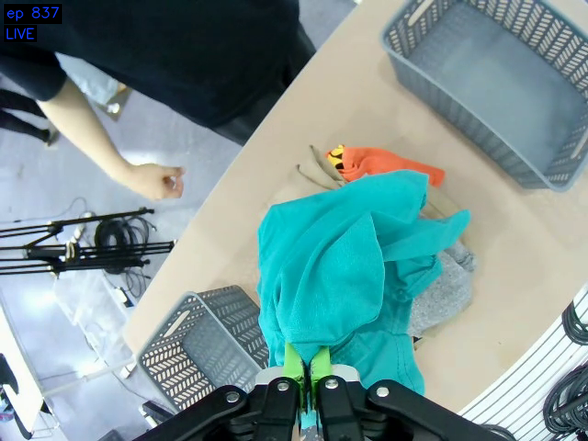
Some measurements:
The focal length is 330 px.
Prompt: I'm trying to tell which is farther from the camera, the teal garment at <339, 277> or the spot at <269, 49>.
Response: The spot at <269, 49>

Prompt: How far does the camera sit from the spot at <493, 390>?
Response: 57.7 centimeters

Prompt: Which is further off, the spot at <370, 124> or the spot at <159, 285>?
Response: The spot at <159, 285>

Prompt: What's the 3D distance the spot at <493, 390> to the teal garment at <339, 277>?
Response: 68.0 centimeters

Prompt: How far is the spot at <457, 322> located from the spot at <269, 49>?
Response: 56.7 centimeters

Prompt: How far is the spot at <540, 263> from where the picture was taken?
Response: 41.6 centimeters

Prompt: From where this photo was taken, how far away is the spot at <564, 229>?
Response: 39.8 centimeters

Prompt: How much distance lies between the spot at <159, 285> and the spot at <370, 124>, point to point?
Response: 51.8 centimeters

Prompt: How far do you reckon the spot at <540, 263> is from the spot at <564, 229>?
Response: 6.8 centimeters

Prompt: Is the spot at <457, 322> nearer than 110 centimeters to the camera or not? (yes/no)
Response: Yes

